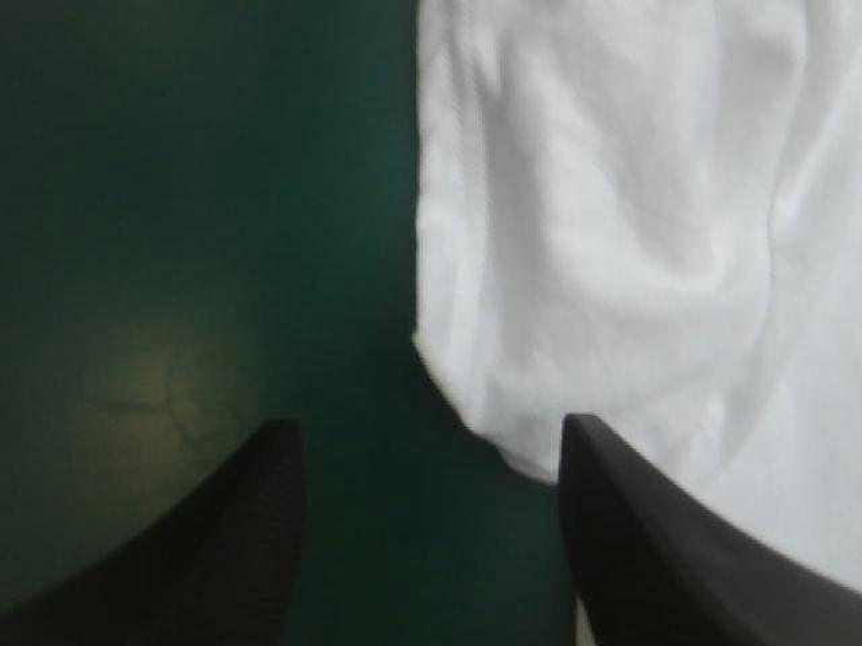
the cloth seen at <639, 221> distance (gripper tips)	87 mm
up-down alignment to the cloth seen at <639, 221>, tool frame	28 mm up
